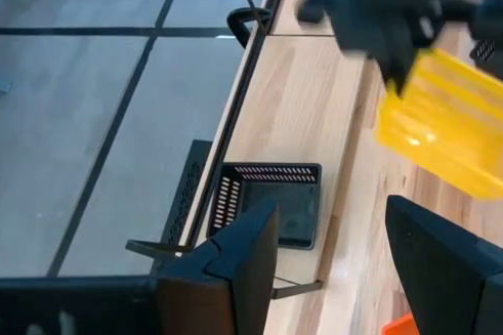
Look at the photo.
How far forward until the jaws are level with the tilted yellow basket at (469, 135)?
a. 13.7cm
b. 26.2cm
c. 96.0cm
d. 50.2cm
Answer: b
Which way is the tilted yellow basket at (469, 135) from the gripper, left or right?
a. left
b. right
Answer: b
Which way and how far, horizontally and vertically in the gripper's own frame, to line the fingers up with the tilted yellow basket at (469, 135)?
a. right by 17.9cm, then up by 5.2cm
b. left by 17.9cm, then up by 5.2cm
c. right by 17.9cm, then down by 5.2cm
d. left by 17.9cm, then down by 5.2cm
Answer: c
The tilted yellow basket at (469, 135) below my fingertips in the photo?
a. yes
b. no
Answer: b
